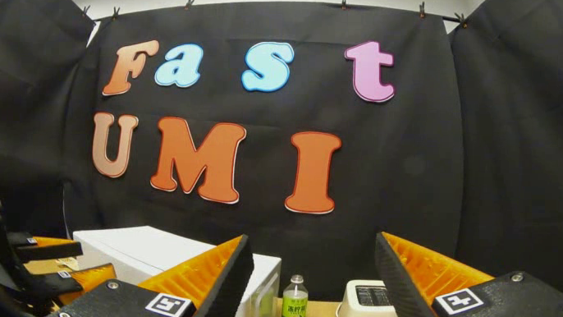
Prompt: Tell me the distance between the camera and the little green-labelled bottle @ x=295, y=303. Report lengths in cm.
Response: I'd say 55.9 centimetres.

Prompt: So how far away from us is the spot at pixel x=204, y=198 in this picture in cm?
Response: 87.7 centimetres, roughly.

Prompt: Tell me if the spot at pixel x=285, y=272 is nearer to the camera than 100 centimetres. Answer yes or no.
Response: Yes

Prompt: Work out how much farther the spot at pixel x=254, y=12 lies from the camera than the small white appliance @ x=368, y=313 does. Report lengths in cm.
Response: About 54.0 centimetres further away.

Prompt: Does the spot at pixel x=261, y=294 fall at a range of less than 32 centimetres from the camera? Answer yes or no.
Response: No

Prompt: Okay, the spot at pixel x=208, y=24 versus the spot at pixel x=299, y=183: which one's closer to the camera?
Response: Looks like the spot at pixel x=299, y=183.

